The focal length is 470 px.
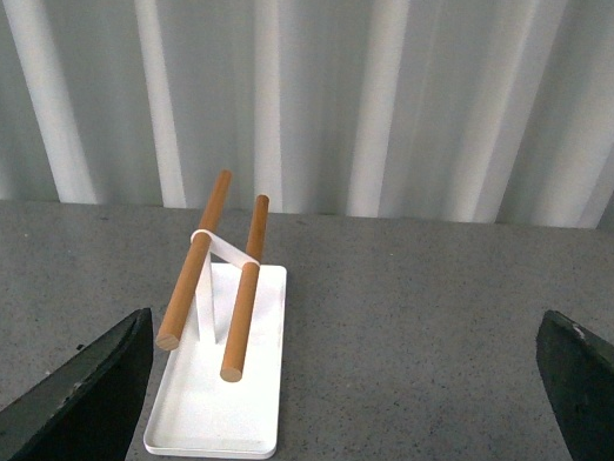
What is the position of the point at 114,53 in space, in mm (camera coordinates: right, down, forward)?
(-249, -229, 600)

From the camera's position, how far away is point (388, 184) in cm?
67.5

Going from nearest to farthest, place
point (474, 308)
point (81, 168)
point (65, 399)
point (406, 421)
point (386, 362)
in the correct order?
point (65, 399)
point (406, 421)
point (386, 362)
point (474, 308)
point (81, 168)

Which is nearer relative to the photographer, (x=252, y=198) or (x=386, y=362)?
(x=386, y=362)

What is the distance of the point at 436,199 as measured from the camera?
714 mm

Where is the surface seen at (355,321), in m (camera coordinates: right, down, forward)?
(0.053, 0.099, 0.512)

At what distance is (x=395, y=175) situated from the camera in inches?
26.38

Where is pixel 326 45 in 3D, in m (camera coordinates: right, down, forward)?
(0.024, -0.232, 0.587)

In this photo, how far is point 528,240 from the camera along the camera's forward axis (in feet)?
2.248

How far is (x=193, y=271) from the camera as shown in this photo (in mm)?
340

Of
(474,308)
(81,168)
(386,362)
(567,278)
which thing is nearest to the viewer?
(386,362)

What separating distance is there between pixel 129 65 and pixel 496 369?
56.5 cm

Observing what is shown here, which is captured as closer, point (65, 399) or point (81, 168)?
point (65, 399)

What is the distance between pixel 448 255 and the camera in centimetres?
63.8

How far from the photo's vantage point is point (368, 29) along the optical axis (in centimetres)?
56.8

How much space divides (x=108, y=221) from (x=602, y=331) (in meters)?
0.640

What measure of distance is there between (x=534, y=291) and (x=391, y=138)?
26.5 centimetres

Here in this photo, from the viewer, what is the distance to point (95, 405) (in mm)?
75

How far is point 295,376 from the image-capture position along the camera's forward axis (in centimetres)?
44.1

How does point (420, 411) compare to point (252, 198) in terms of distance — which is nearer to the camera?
point (420, 411)

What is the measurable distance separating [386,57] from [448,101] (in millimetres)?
115

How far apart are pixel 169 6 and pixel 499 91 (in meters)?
0.421

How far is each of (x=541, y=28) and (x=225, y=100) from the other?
0.403 m
